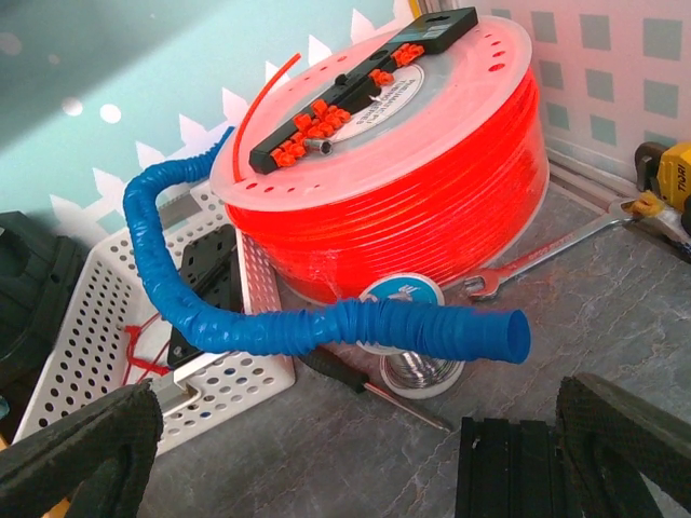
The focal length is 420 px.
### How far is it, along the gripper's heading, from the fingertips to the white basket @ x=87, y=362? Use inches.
9.5 inches more.

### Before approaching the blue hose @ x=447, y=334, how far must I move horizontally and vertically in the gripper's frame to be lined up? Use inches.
Move 2.0 inches right and 2.2 inches down.

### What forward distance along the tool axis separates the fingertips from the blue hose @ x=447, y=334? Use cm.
Around 10.1 centimeters forward.

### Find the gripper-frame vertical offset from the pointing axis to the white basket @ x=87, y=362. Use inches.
It's 7.9 inches down.

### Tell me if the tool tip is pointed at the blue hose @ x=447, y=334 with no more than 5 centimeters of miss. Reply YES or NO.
NO

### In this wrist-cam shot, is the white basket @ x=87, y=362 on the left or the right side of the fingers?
Looks like left.

